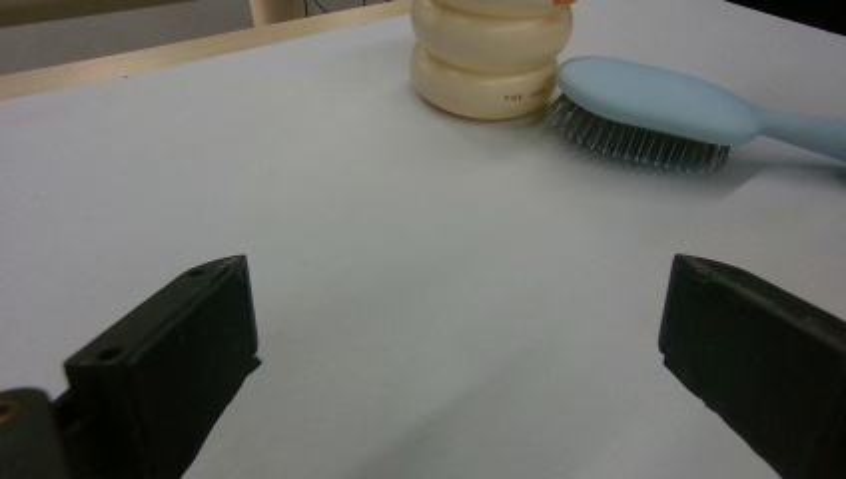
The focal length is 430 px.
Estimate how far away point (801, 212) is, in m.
0.238
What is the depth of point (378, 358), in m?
0.162
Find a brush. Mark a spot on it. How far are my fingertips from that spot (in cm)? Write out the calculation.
Where the fingertips would meet: at (462, 264), depth: about 11.2 cm
Brush: at (635, 110), depth: about 24.3 cm
Ahead = object depth - fingertip depth = 24.3 - 11.2 = 13.1 cm
Right of the fingertips: about 11.1 cm
Down from the fingertips: about -7.9 cm
Total distance = sqrt(ahead^2 + right^2 + down^2) = sqrt(13.1^2 + 11.1^2 + (-7.9)^2) = 18.9 cm
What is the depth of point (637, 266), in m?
0.203
